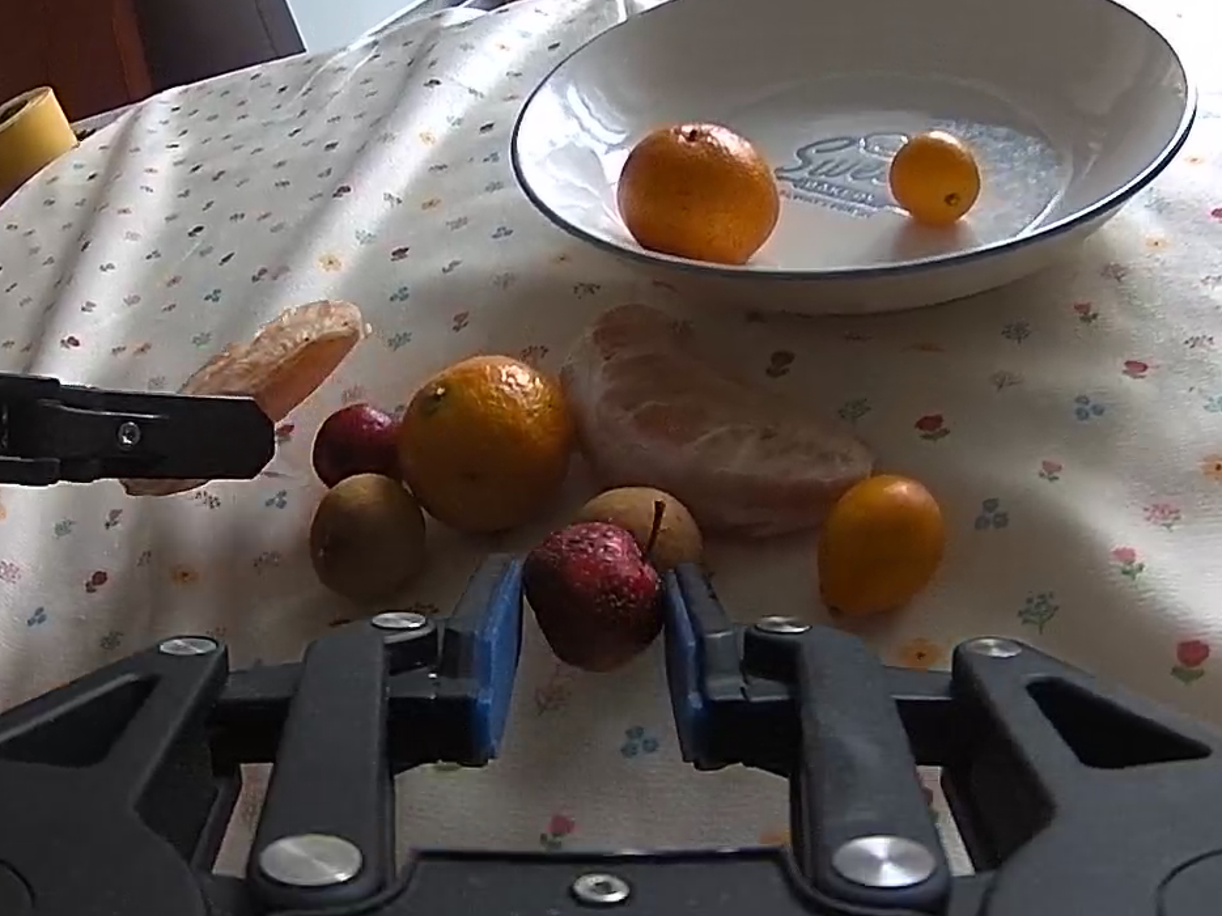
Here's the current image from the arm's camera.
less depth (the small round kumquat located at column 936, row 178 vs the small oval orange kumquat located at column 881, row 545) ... small oval orange kumquat
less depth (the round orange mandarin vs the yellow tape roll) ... round orange mandarin
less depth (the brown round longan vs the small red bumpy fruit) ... small red bumpy fruit
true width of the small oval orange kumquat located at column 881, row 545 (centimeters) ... 2.8
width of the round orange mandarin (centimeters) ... 3.8
